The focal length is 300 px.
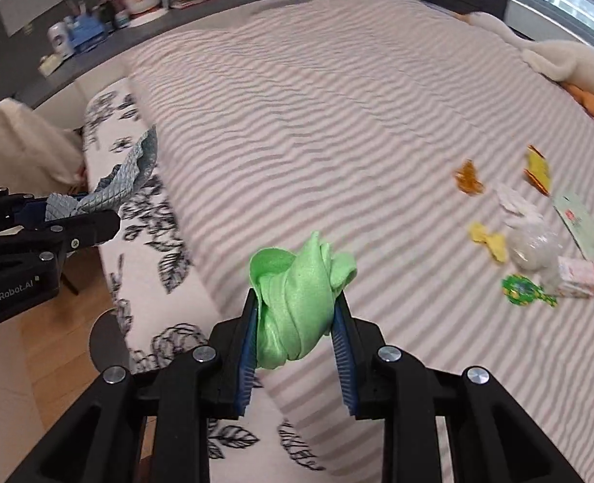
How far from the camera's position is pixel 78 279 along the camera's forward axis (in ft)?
3.62

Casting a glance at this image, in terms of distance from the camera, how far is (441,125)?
469 millimetres

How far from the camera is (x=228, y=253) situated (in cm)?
34.0

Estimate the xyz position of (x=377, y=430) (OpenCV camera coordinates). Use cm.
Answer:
(7.5, 17.9, 23.3)

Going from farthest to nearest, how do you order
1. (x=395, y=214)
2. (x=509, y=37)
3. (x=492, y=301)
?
(x=509, y=37) → (x=395, y=214) → (x=492, y=301)

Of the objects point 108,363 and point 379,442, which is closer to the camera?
point 379,442

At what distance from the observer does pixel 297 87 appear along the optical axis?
0.54 meters

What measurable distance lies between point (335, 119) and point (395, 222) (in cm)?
23.0

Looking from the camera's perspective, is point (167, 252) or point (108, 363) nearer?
point (167, 252)

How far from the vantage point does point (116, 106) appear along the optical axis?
2.110 feet

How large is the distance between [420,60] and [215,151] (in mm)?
565

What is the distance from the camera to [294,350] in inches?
4.29

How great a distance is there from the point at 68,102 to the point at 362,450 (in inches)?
44.77

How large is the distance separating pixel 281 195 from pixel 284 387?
22.8 centimetres

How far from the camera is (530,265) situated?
12.19 inches

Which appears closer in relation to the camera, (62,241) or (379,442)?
(62,241)

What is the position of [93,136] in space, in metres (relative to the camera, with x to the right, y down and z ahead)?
(-0.521, -0.261, 0.597)

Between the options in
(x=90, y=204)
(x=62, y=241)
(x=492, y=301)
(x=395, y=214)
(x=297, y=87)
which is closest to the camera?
(x=62, y=241)

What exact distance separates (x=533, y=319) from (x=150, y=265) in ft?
1.77

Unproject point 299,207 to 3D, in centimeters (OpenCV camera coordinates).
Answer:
(0.4, -4.2, 36.2)

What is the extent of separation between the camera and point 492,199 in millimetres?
384

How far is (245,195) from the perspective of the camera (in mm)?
379

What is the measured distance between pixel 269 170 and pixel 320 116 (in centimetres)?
17.0
